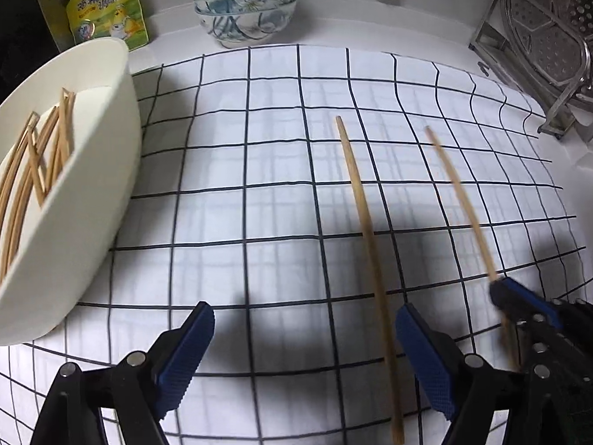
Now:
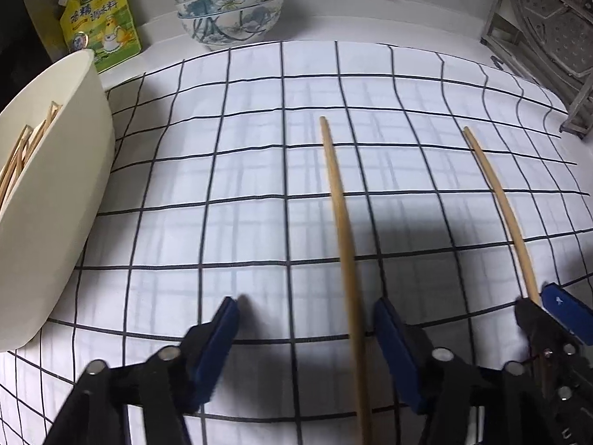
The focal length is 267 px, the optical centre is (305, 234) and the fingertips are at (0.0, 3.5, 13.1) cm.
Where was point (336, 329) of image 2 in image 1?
[363, 290]
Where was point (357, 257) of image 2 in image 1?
[375, 232]
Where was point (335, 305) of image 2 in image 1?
[361, 270]
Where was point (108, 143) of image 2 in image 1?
[140, 129]
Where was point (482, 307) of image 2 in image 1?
[472, 274]
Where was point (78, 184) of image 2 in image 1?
[121, 167]
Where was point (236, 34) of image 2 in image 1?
[253, 33]
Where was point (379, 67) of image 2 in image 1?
[383, 74]
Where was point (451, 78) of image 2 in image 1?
[444, 85]
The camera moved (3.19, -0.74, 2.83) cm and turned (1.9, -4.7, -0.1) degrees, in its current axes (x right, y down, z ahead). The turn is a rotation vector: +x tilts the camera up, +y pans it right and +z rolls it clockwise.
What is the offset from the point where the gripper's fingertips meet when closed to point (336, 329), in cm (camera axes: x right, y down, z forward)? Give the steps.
Match in image 1: (363, 290)
Lens distortion: small
Without the rotation = (363, 290) rotated by (-1.9, 4.7, 0.1) degrees = (387, 301)
Shift in x = 387 - 336 = 51 px
Pixels from centre = 387 - 305 = 82 px
Depth = (focal length * move right - pixels from centre * move ahead) / shift = (267 * 3.19 - 82 * 2.83) / 51 = (851.73 - 232.06) / 51 = 619.67 / 51 = 12.2 cm
Right of the camera ~ 1.5 cm
Down from the camera ~ 4.6 cm
From the fingertips = (right, down, depth) - fingertips = (1.5, 4.6, 12.2) - (0.0, 3.5, 13.1) = (1.5, 1.1, -0.9) cm
Between the fingers? yes
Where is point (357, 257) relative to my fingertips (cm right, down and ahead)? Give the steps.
Match in image 1: (375, 232)
Lens distortion: small
Without the rotation = (375, 232) rotated by (-1.9, 4.7, 0.1) degrees = (399, 241)
Shift in x = 399 - 357 = 42 px
Pixels from centre = 399 - 305 = 94 px
Depth = (focal length * move right - pixels from centre * move ahead) / shift = (267 * 3.19 - 94 * 2.83) / 42 = (851.73 - 266.02) / 42 = 585.71 / 42 = 13.9 cm
Right of the camera = (x - centre x) * depth / focal length = (357 - 305) * 13.9 / 267 = 2.7 cm
Down from the camera = (y - centre y) * depth / focal length = (257 - 234) * 13.9 / 267 = 1.2 cm
From the fingertips = (right, down, depth) - fingertips = (2.7, 1.2, 13.9) - (0.0, 3.5, 13.1) = (2.7, -2.3, 0.8) cm
Between the fingers? no
